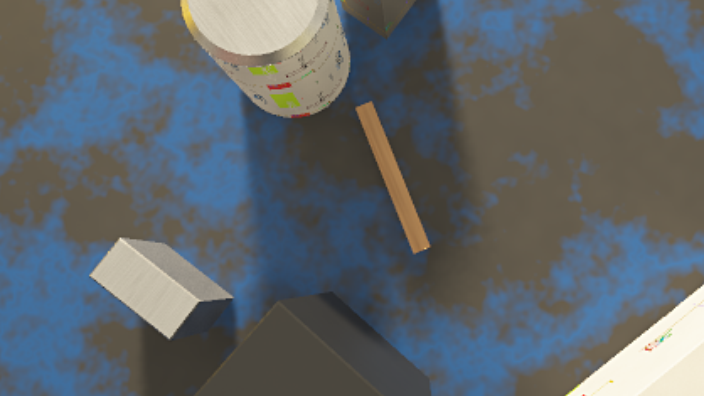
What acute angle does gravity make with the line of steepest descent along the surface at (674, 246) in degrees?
90
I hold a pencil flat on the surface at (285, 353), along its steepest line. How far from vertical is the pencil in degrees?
90
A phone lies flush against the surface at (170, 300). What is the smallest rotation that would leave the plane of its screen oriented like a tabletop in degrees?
0
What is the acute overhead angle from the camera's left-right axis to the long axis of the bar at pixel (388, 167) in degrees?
69
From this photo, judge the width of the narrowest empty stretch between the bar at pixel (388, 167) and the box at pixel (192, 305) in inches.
4.1
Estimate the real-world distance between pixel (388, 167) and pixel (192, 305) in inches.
5.4
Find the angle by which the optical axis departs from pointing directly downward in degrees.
7
